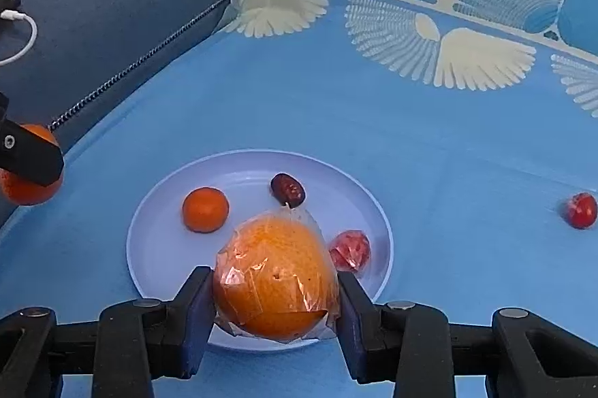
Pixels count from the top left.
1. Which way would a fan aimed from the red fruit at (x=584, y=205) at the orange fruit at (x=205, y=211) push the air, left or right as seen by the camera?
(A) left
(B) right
(A)
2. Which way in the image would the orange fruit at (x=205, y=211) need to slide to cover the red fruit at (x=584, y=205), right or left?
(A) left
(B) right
(B)
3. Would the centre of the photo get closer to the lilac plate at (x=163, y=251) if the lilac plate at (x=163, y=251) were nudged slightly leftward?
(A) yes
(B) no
(B)
